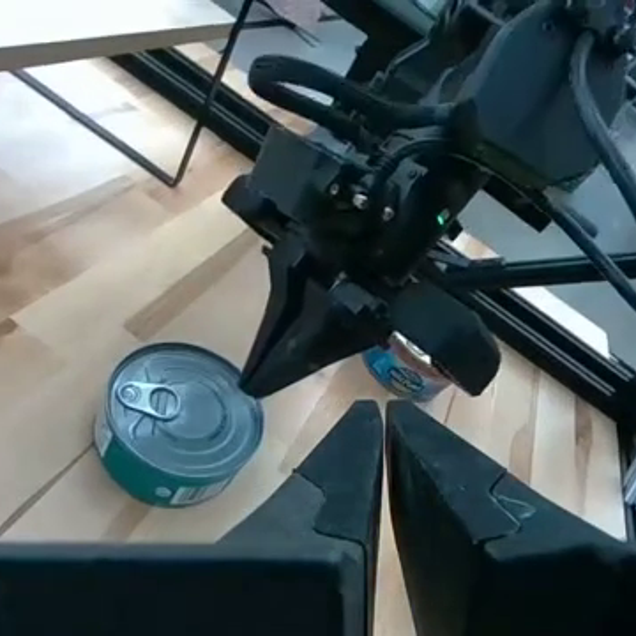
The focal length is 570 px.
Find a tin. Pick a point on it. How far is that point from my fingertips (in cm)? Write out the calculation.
Where the fingertips would meet: pixel (384, 424), depth ≈ 11.0 cm
Tin: pixel (179, 423), depth ≈ 29.4 cm
Ahead = object depth − fingertip depth = 29.4 − 11.0 = 18.4 cm
Right of the fingertips ≈ -8.8 cm
Down from the fingertips ≈ 3.2 cm
Total distance = √(ahead² + right² + down²) = √(18.4² + (-8.8)² + 3.2²) = 20.6 cm
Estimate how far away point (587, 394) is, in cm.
59.4
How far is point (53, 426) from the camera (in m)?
0.29
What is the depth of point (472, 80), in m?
0.23
